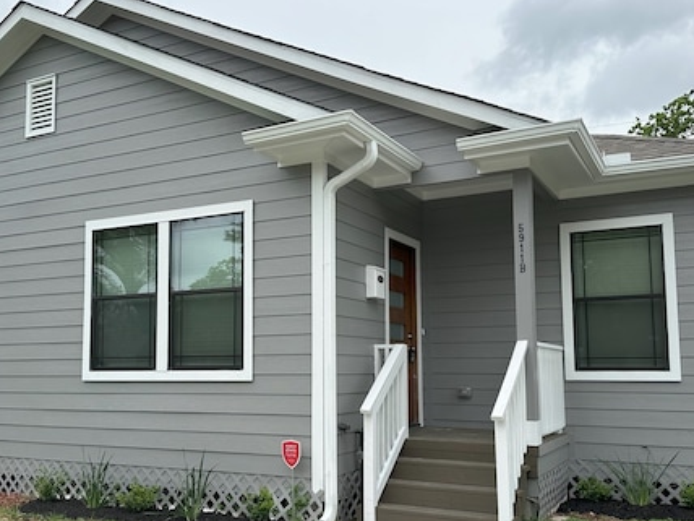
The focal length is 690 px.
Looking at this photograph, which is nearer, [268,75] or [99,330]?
[99,330]

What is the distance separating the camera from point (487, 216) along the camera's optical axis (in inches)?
287

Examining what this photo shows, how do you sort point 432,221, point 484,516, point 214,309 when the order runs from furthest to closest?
point 432,221 → point 214,309 → point 484,516

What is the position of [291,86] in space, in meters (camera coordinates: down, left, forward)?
(-1.88, 0.62, 7.64)

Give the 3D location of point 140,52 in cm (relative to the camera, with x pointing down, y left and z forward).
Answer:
(-189, 189, 634)

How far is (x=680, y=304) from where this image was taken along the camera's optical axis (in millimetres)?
6307

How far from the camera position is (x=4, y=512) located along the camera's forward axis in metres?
5.80

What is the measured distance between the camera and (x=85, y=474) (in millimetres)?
6163

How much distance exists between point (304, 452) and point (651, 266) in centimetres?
358

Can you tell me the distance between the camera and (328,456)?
522cm

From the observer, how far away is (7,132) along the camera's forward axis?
723 centimetres

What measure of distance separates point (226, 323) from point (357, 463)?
1.58 meters

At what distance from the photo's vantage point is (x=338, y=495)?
207 inches

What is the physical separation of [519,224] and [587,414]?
80.7 inches

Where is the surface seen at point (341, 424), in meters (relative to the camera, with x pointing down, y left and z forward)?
(1.29, 0.05, 5.39)

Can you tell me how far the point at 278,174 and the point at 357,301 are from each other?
1238 millimetres

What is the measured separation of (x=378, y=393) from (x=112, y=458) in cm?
259

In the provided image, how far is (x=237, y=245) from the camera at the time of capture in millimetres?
5811

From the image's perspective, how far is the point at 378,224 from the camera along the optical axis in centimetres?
639

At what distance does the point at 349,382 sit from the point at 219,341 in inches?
45.4

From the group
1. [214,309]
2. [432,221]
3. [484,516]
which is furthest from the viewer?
[432,221]

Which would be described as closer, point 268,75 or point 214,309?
point 214,309

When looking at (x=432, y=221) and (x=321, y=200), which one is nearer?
(x=321, y=200)
